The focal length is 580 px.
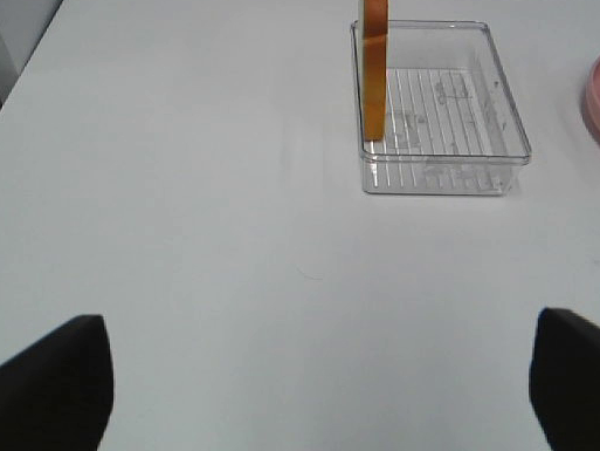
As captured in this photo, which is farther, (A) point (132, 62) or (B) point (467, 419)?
(A) point (132, 62)

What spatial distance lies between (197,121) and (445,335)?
29.1 centimetres

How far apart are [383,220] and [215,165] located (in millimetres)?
151

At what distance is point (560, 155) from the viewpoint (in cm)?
50.9

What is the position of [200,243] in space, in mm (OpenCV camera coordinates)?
(-76, 13, 444)

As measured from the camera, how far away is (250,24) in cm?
63.1

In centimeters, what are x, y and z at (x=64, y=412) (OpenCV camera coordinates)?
(-4.0, 3.2, 10.3)

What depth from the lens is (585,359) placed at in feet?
0.326

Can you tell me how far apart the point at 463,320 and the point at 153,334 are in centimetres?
21.2

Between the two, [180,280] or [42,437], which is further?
[180,280]

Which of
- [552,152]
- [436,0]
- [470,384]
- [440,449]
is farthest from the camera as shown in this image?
[436,0]

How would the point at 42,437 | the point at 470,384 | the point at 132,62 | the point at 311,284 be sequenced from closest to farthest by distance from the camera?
the point at 42,437 → the point at 470,384 → the point at 311,284 → the point at 132,62

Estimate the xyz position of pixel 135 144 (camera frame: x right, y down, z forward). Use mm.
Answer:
(-144, -71, 509)

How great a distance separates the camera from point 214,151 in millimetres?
505

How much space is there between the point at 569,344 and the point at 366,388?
0.280m

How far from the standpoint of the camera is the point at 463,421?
359mm

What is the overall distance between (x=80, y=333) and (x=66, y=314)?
321 millimetres

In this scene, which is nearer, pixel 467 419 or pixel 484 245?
pixel 467 419

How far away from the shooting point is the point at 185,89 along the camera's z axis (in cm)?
55.8

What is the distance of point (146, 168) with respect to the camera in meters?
0.492

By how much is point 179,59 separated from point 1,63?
16.3cm

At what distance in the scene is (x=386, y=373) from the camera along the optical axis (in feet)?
1.242

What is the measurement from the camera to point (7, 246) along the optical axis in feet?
1.440
